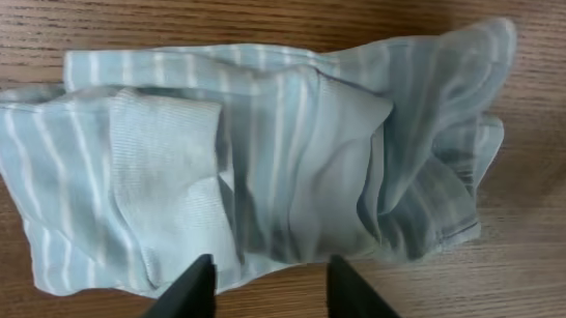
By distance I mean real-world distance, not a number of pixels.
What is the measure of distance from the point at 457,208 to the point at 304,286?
0.287 ft

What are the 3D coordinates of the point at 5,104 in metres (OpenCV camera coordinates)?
(-0.099, -0.020, 0.116)

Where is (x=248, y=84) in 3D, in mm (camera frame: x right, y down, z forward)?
(-13, -27, 123)

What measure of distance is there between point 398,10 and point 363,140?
0.198 feet

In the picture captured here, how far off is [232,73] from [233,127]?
0.067 ft

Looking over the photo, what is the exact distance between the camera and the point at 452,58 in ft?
0.41

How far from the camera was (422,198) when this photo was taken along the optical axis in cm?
15.3

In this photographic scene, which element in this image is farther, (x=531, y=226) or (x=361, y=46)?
(x=531, y=226)

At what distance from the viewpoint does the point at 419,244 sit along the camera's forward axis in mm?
157

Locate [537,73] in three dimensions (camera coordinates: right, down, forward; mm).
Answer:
(128, -43, 170)

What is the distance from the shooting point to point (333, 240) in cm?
14.6

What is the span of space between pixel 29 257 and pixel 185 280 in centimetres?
11.5

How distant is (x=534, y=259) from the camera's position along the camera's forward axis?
0.22 meters

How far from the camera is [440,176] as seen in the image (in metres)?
0.15

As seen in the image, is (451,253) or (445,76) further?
(451,253)

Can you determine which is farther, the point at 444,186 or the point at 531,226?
the point at 531,226

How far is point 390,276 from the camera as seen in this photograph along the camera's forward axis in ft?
0.64

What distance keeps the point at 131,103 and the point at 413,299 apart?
7.54 inches

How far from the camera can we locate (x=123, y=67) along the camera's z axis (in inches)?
4.79

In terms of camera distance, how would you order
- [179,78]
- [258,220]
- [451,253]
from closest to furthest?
[179,78] → [258,220] → [451,253]

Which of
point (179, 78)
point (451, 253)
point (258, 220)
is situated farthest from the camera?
point (451, 253)

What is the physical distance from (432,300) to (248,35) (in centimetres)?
19.0

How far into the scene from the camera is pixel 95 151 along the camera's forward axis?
118mm
